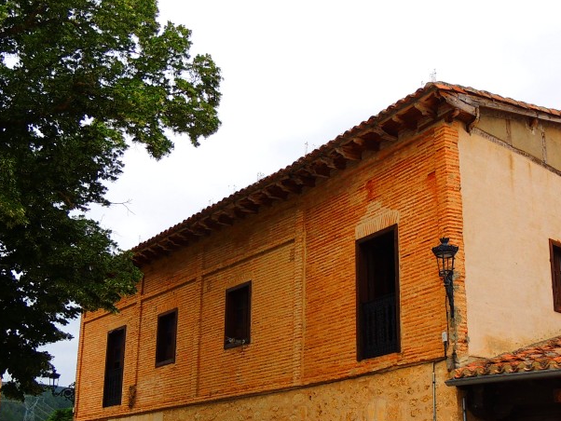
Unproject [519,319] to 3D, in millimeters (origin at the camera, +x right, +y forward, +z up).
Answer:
(3867, 12731, -1755)

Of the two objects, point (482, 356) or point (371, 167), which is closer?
point (482, 356)

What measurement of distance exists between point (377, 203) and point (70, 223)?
199 inches

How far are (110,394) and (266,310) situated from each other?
26.5 feet

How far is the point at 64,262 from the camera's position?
39.6ft

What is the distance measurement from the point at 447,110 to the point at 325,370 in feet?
16.7

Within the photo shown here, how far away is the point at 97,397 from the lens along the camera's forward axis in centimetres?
2319

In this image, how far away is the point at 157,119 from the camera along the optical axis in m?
12.7

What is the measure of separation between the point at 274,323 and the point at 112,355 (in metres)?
8.64

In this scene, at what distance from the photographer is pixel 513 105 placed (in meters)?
13.6

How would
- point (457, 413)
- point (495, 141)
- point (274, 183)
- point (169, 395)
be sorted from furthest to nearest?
point (169, 395)
point (274, 183)
point (495, 141)
point (457, 413)

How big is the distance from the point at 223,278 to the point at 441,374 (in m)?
7.45

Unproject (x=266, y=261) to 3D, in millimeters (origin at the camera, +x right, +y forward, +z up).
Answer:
(-292, 16799, -1057)

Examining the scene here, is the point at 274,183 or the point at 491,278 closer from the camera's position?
the point at 491,278

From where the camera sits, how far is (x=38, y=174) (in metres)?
11.9

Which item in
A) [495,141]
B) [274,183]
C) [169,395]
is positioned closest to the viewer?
[495,141]

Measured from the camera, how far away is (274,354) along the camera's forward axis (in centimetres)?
1587

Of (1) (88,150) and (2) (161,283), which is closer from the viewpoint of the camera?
(1) (88,150)

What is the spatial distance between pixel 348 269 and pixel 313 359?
1.84m

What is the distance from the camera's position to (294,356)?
50.0 ft

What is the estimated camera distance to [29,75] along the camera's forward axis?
11.9m

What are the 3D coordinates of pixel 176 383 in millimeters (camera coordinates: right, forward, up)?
(-2427, 19070, -4063)

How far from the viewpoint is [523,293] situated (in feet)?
42.5
